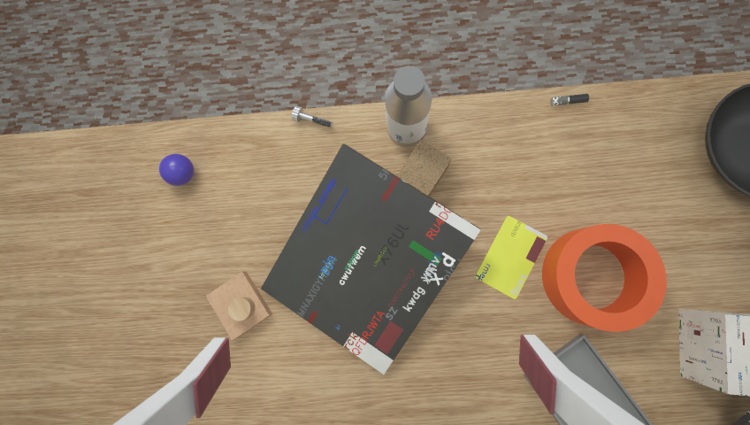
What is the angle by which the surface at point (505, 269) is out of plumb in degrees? 90
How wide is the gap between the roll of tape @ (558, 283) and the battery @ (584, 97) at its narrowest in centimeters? 15.5
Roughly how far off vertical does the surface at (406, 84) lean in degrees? 90
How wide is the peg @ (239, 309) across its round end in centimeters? 2.6
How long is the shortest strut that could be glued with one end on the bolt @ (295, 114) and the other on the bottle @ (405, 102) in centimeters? 6.9
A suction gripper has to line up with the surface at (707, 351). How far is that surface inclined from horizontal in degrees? 90
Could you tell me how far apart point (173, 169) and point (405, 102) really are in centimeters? 29.2
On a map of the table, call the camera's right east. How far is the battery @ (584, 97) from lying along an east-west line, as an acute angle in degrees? 5
